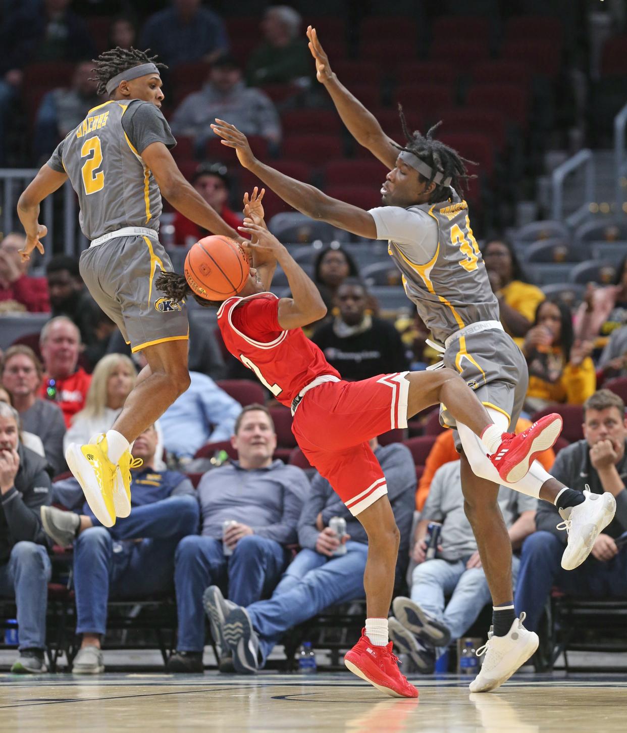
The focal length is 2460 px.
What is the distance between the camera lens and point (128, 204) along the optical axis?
10664 mm

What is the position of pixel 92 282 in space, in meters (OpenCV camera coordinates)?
(-0.98, -0.37, 10.87)

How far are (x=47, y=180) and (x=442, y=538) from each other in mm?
3933

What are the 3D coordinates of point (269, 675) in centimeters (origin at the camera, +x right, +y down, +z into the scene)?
(-23, 160, 1277)

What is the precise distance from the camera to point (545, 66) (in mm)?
28672

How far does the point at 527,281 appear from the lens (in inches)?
795

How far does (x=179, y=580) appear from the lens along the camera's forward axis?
13859 mm

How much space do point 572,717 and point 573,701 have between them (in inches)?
42.6

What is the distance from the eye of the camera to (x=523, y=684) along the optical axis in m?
11.4

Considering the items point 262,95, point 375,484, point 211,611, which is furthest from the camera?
point 262,95

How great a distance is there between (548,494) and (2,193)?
48.7 ft

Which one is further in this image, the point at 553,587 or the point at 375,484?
the point at 553,587

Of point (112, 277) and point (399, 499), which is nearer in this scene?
point (112, 277)

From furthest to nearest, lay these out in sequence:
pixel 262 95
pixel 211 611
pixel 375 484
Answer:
pixel 262 95
pixel 211 611
pixel 375 484

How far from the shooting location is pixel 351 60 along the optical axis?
2886cm

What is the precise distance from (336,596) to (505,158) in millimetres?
13315

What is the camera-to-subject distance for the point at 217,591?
13164 mm

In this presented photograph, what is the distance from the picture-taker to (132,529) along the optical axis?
46.8 feet

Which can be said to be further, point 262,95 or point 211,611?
point 262,95

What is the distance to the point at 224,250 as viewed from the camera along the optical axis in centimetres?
1012

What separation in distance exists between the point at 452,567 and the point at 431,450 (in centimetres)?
166

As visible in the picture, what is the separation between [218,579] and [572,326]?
4350 millimetres

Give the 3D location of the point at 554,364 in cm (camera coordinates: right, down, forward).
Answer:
(168, -1, 1725)
